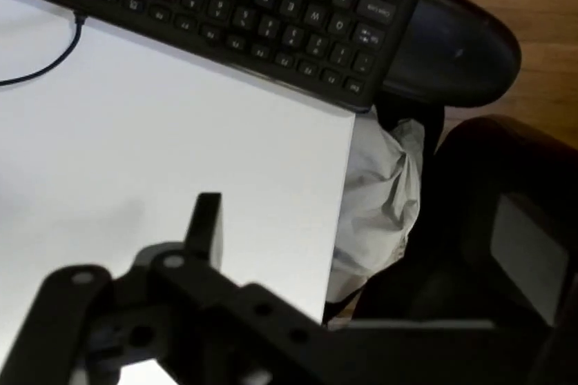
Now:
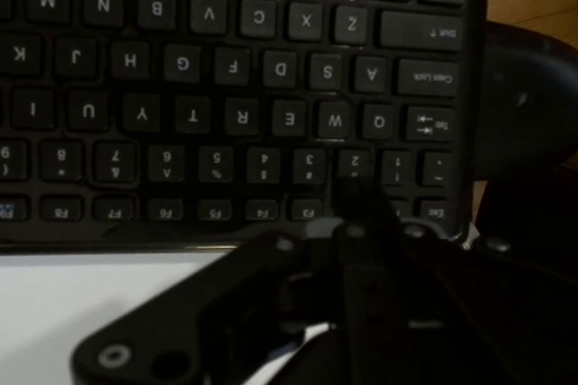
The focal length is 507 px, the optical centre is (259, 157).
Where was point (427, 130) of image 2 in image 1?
[365, 39]
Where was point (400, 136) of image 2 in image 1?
[348, 37]
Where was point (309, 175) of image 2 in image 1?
[291, 41]
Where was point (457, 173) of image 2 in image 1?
[376, 71]
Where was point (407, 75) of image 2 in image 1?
[363, 4]
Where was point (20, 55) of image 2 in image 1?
out of view
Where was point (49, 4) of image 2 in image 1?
out of view
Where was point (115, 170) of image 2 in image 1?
[192, 2]
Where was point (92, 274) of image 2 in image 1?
[162, 57]
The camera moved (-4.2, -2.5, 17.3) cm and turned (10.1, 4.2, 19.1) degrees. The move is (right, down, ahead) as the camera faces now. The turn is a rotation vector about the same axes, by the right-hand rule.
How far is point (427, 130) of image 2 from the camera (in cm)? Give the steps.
Same point in image 1: (365, 39)
Lens distortion: small
With the camera's turn undone = (365, 39) rotated by (-10.1, -4.2, -19.1) degrees = (297, 109)
Parallax in x = 297 - 427 = -130 px
Pixels from centre = 297 - 259 = 38 px
Depth = (focal length * move right - pixels from centre * move ahead) / parallax = (507 * (-4.2) - 38 * 17.3) / (-130) = (-2129.4 - 657.4) / (-130) = -2786.8 / (-130) = 21.4 cm
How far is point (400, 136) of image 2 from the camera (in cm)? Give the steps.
Same point in image 1: (348, 37)
Lens distortion: small
With the camera's turn undone = (348, 37) rotated by (-10.1, -4.2, -19.1) degrees = (281, 112)
Parallax in x = 281 - 400 = -119 px
Pixels from centre = 281 - 259 = 22 px
Depth = (focal length * move right - pixels from centre * move ahead) / parallax = (507 * (-4.2) - 22 * 17.3) / (-119) = (-2129.4 - 380.6) / (-119) = -2510 / (-119) = 21.1 cm
